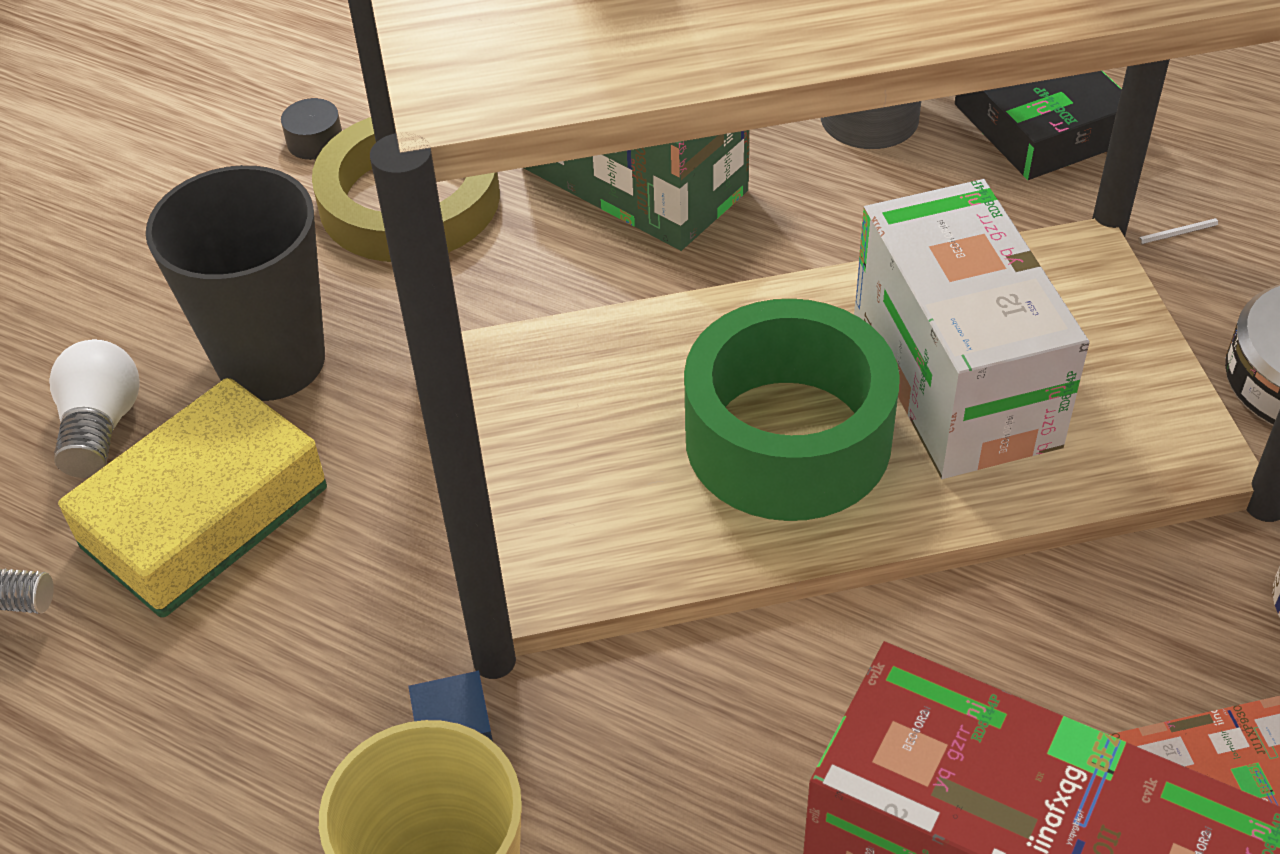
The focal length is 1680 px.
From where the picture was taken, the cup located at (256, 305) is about 82 cm away.
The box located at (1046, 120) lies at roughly 97 cm from the camera.
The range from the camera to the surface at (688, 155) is 91 cm.
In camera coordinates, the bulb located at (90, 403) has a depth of 84 cm.
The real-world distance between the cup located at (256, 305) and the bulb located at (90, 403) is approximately 10 cm.
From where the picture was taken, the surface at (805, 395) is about 86 cm away.
